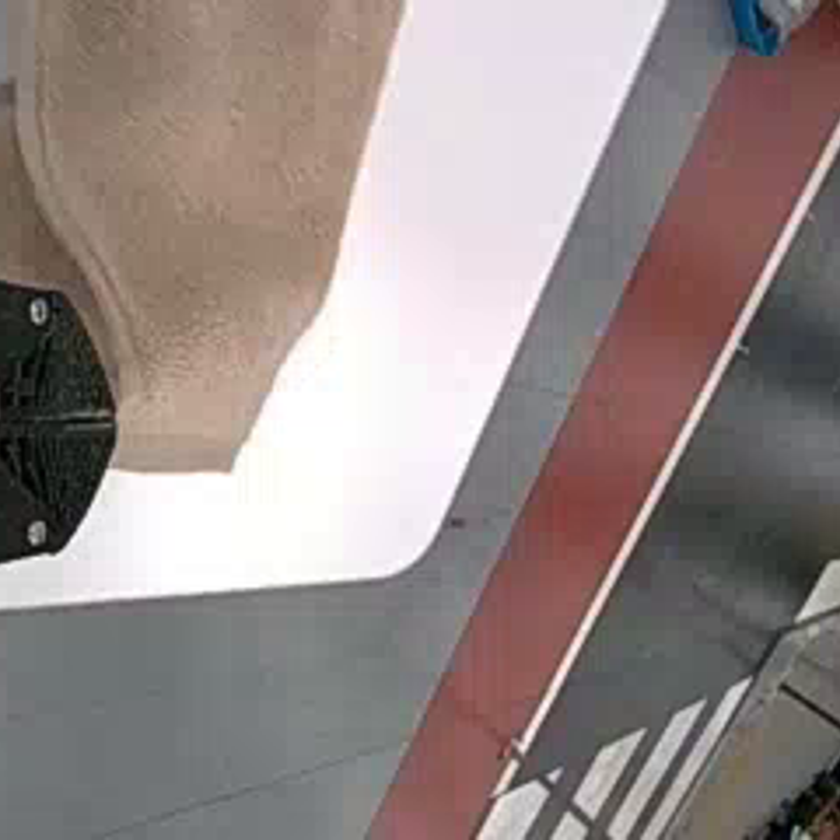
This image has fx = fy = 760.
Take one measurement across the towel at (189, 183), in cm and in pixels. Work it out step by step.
Physical span ~ 15.5 cm
Edges: (24, 63), (326, 284)
Span in the image = sqrt((326 - 24)**2 + (284 - 63)**2) = 374 px
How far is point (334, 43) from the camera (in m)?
0.306
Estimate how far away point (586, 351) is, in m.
2.117
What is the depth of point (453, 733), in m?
2.673
